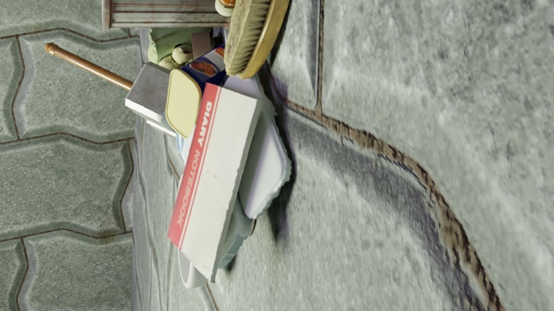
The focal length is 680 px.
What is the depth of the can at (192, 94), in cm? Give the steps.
Endpoints: (222, 45), (172, 128)
Real size: about 13.6 cm
Size in pixels = sqrt((222 - 172)^2 + (128 - 45)^2) = 97 px
Depth = focal length * real size / size in pixels = 680 * 13.6 / 97 = 95.3 cm
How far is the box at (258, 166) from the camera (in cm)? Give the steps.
Endpoints: (178, 137), (256, 218)
Real size: about 13.6 cm
Size in pixels = sqrt((256 - 178)^2 + (218 - 137)^2) = 112 px
Depth = focal length * real size / size in pixels = 680 * 13.6 / 112 = 82.6 cm
